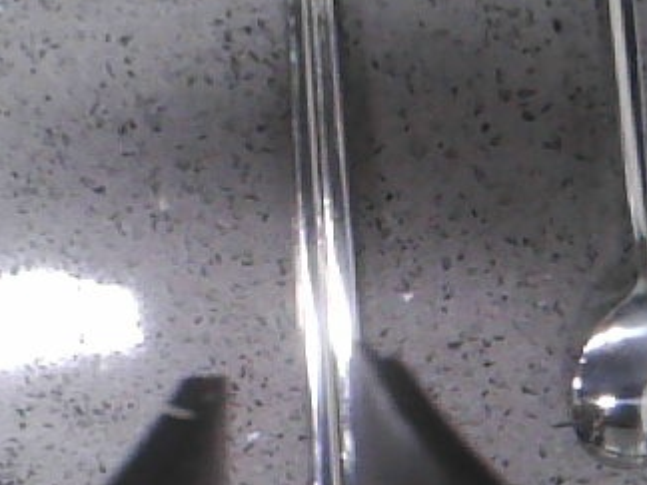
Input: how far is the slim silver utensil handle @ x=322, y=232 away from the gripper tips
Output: Approx. 4.1 inches
